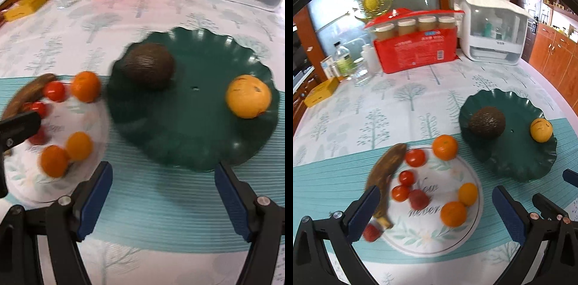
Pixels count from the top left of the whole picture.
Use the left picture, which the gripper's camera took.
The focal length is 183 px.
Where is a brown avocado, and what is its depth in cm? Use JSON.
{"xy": [149, 66], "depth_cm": 21.2}
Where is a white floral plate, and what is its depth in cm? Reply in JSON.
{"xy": [44, 188], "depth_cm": 18.6}
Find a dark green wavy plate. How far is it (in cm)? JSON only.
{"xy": [193, 140], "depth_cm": 20.8}
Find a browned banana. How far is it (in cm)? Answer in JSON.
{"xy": [28, 96], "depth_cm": 23.1}
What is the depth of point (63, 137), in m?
0.222
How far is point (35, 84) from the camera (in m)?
0.237
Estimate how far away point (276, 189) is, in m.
0.180
